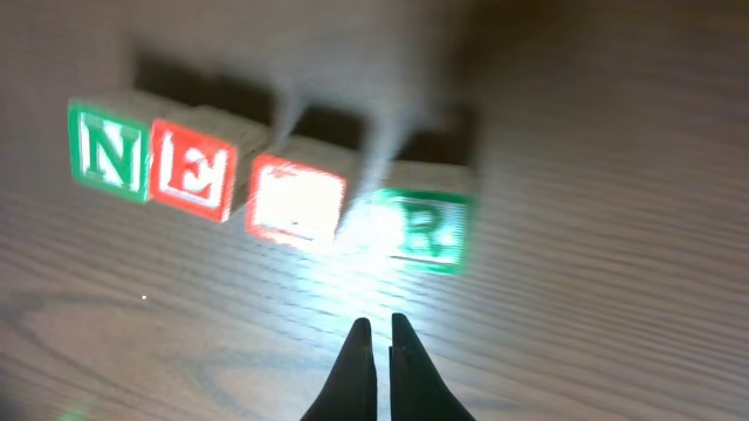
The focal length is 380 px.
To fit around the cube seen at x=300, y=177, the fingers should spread 31 millimetres.
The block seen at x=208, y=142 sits 124 millimetres from the camera.
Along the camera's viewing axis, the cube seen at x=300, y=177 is 124 millimetres out.
